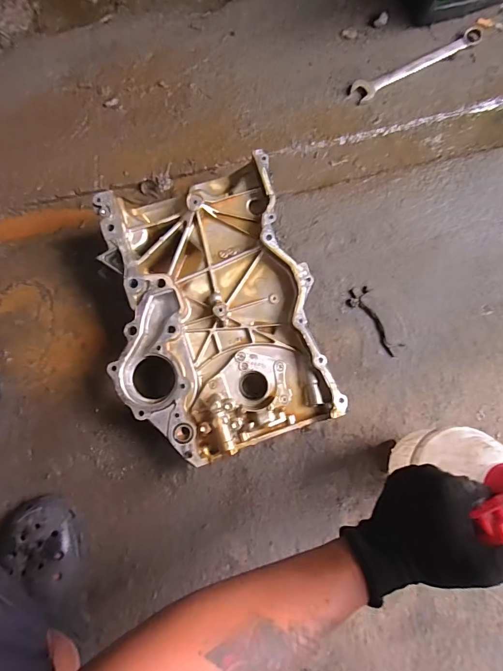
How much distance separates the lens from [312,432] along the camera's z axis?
54.3 cm

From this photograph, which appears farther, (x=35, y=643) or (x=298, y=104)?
(x=298, y=104)

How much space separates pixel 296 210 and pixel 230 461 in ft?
1.346

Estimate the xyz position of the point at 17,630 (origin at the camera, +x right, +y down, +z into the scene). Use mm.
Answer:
(-152, 191, 241)

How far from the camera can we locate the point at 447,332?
580 mm

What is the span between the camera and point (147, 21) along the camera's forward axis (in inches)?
26.85

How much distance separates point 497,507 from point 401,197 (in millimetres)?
488

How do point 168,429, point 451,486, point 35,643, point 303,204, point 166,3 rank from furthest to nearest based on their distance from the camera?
point 166,3 > point 303,204 > point 168,429 > point 451,486 > point 35,643

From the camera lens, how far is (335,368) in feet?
1.846

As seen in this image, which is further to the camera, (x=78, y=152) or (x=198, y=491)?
(x=78, y=152)

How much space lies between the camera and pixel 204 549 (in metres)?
0.520

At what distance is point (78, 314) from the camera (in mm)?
586

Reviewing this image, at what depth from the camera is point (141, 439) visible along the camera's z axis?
549mm

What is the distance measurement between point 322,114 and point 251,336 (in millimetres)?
418

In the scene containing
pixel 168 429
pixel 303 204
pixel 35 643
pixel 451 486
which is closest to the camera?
pixel 35 643

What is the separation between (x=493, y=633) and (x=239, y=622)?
458 millimetres

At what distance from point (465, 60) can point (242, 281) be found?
1.891 ft

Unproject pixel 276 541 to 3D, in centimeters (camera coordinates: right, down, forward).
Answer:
(3.5, 28.7, 51.8)

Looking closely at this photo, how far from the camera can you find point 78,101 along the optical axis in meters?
0.648

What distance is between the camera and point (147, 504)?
0.530m

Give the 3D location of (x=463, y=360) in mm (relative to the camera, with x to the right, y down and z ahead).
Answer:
(326, 39, 570)

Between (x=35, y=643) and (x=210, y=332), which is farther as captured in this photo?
(x=210, y=332)

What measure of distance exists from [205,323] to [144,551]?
0.329m
